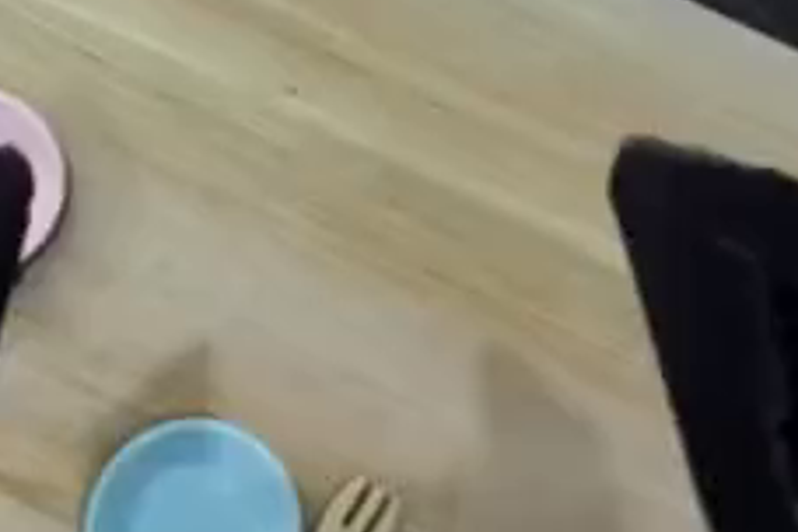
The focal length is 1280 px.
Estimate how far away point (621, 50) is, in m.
0.578
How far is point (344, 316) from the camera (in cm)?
51.6
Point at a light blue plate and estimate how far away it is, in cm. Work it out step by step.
Position in the image: (194, 495)
Endpoints: (91, 487), (290, 483)
Size in pixels = √((290 − 91)² + (487 − 483)²) = 199 px
Real size ≈ 7.4 cm
Distance from the camera = focal length × real size ÷ size in pixels = 1280 × 7.4 ÷ 199 = 47.6 cm
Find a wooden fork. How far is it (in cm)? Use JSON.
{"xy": [355, 502], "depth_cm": 48.8}
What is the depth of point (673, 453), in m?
0.518
